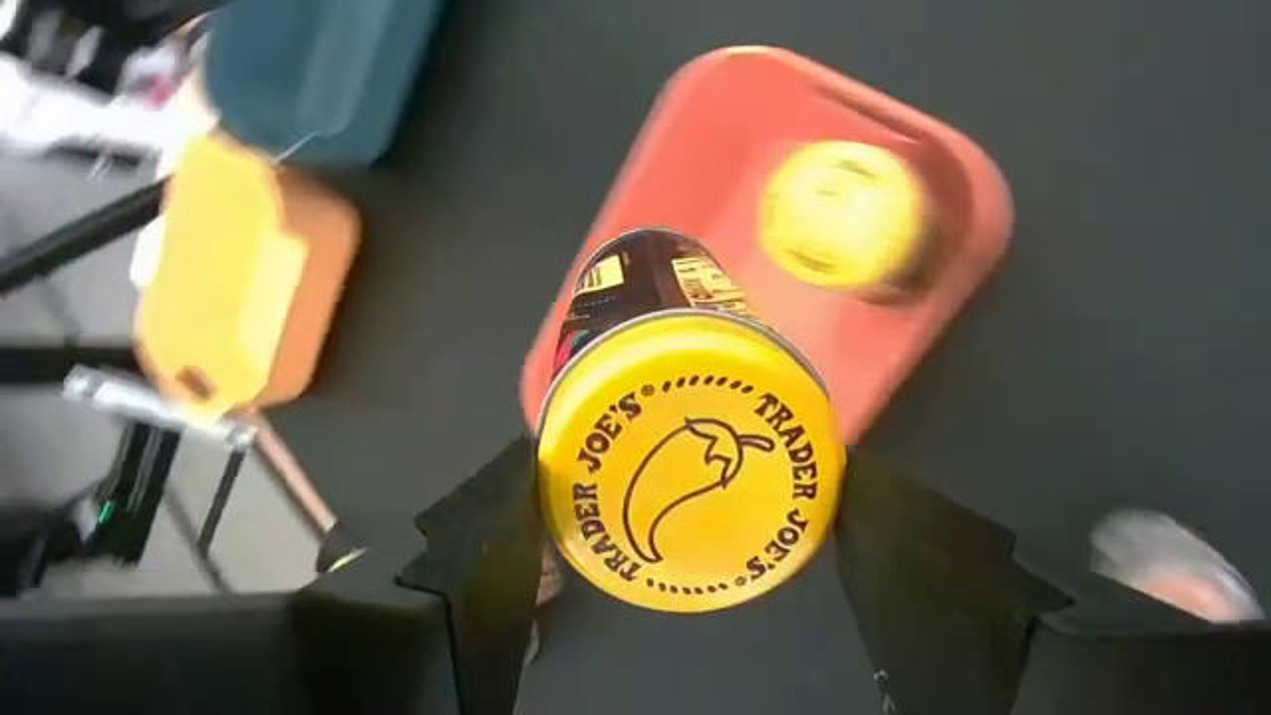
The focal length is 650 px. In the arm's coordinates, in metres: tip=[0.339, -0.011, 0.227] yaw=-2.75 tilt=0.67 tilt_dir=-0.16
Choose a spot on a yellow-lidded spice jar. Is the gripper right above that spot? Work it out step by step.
Yellow-lidded spice jar: at (684, 467)
Going straight down, the gripper lands at: (700, 469)
Error right in the picture ≈ 0.004 m
Error up in the picture ≈ 0.003 m
Picture right, in the arm's axes = (cos(yaw), sin(yaw)) = (cos(-2.75), sin(-2.75)) = (-0.924, -0.382)
Picture up, in the arm's axes = (-sin(yaw), cos(yaw)) = (0.382, -0.924)
Move = error right × picture right + error up × picture up = 0.004 × (-0.924, -0.382) + 0.003 × (0.382, -0.924) = (-0.003, -0.004) m
New position = tip + move = (0.339, -0.011) + (-0.003, -0.004) = (0.336, -0.015) m
Length of the move = √((-0.003)² + (-0.004)²) = 0.005 m
Lined up (within 0.02 m)? 0.005 < 0.02, so yes
